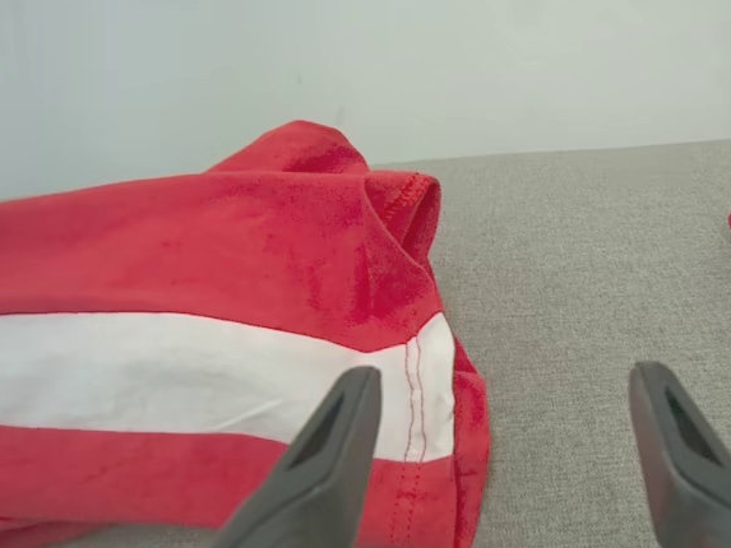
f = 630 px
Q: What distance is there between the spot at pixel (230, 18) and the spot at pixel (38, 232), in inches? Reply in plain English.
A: Measured point to point, the spot at pixel (230, 18) and the spot at pixel (38, 232) are 16.8 in apart.
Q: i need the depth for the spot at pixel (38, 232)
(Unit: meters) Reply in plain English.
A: The range from the camera to the spot at pixel (38, 232) is 0.262 m.
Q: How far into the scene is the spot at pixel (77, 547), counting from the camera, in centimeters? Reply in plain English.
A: From where the picture was taken, the spot at pixel (77, 547) is about 21.5 cm away.
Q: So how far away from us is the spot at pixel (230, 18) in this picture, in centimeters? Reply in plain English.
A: The depth of the spot at pixel (230, 18) is 63.2 cm.
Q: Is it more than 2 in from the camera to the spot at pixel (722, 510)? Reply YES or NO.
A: YES
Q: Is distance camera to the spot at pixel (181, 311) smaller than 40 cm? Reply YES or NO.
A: YES
